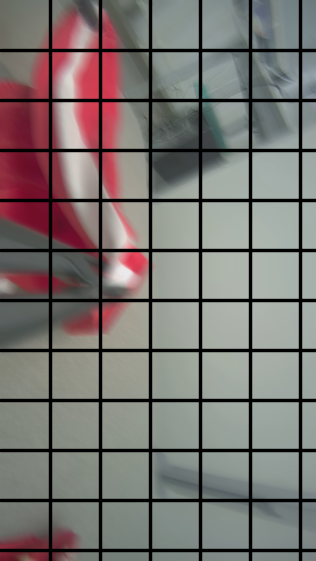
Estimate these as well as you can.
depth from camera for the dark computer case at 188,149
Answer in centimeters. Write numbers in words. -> one hundred twenty-six centimetres
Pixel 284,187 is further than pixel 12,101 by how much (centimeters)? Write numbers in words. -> forty-one centimetres
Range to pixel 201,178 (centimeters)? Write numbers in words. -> eighty-two centimetres
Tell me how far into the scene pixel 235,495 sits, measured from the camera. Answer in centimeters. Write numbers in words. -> forty-eight centimetres
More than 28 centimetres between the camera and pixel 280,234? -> yes
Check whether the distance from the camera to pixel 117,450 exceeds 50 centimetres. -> no
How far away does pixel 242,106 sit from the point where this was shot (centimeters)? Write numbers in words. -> one hundred seventy-four centimetres
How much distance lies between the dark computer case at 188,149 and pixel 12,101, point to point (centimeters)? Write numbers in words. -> one hundred twenty-six centimetres
